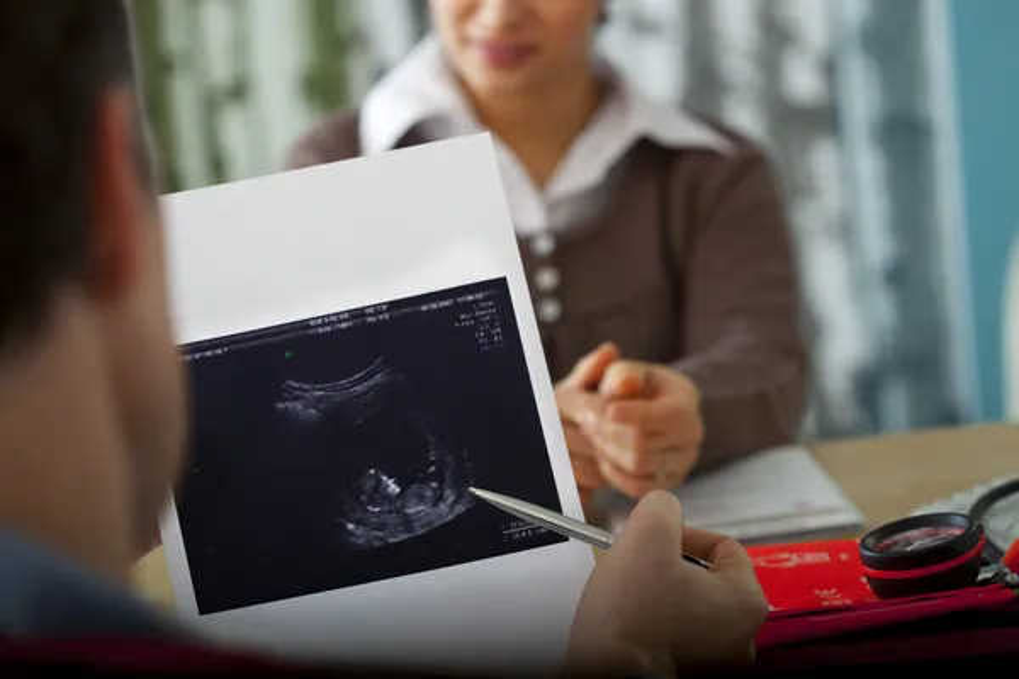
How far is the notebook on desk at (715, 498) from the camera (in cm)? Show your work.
Endpoints: (590, 512), (838, 488)
Actual size ≈ 18.9 cm
Apparent size = √((838 - 590)² + (512 - 488)²) = 249 px
Focal length ≈ 1310 px
Depth = focal length · actual size / apparent size = 1310 · 18.9 / 249 = 99.4 cm
